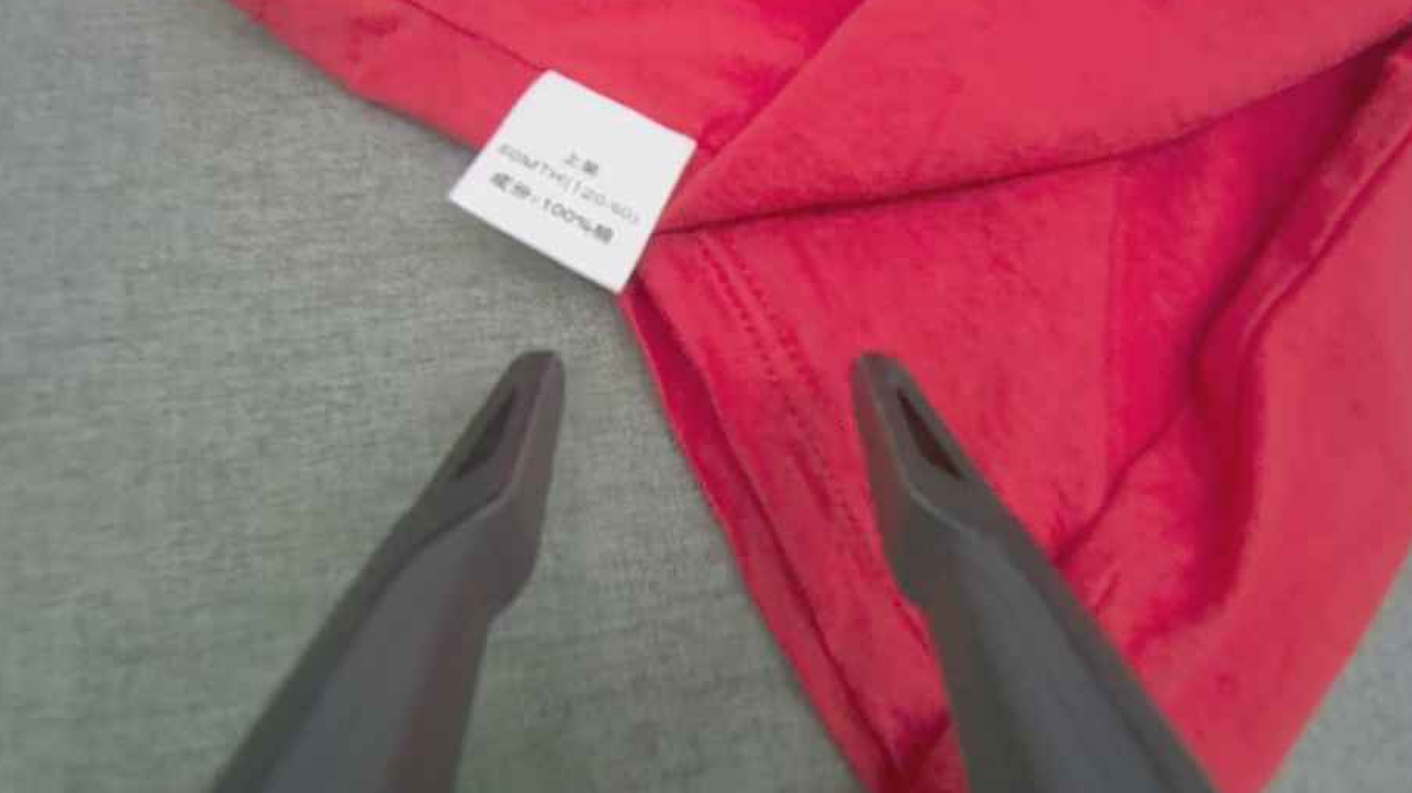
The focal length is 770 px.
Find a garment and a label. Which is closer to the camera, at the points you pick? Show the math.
Garment: at (1061, 174), depth ≈ 13.5 cm
Label: at (571, 179), depth ≈ 11.0 cm
Depths: 11.0 < 13.5
Closer to the camera: label
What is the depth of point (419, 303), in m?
0.12
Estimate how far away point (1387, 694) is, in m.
0.13
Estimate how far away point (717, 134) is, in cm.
12.3
